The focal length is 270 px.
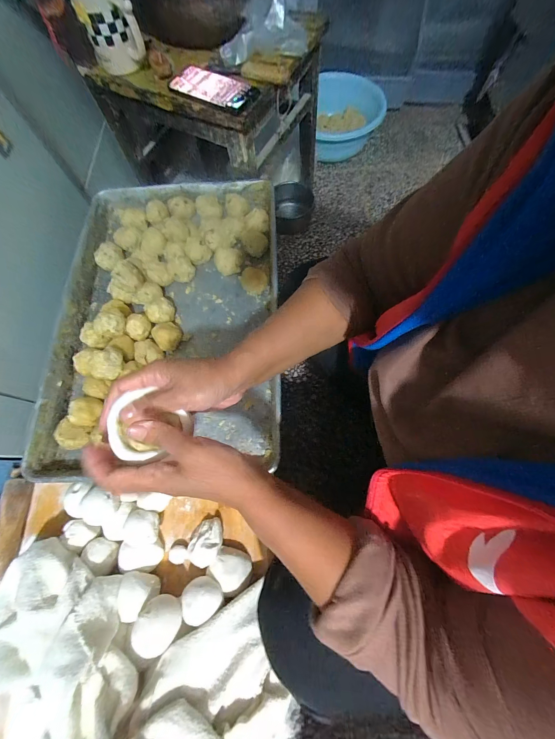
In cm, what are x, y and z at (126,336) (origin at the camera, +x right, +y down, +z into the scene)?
(-27.6, -6.0, 50.2)

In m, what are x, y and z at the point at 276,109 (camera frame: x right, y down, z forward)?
(-0.002, -0.559, 0.583)

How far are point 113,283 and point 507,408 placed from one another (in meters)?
0.603

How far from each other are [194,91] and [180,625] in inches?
33.54

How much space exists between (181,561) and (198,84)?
0.824 m

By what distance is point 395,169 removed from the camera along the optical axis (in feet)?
3.288

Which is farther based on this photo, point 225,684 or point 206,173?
point 206,173

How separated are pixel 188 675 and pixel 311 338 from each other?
412 mm

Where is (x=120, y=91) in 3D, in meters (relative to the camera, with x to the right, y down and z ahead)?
(-0.325, -0.578, 0.569)

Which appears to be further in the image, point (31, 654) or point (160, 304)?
point (160, 304)

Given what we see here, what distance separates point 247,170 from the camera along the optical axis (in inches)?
22.69

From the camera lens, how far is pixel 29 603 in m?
0.336

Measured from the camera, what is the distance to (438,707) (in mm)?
171

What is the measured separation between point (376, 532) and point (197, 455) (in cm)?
17.3

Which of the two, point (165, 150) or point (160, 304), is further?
point (165, 150)

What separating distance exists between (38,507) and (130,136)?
830 mm

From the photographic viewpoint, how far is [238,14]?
53.1 centimetres

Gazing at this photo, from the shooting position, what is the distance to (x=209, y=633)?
0.333m

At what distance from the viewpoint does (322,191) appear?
0.974 m

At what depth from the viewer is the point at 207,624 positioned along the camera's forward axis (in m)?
0.339

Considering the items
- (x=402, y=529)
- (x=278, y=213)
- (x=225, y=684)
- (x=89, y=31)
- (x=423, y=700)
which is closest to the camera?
(x=423, y=700)

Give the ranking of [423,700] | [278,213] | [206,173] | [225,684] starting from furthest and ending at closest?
[206,173], [278,213], [225,684], [423,700]

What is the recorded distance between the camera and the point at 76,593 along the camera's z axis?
0.341m
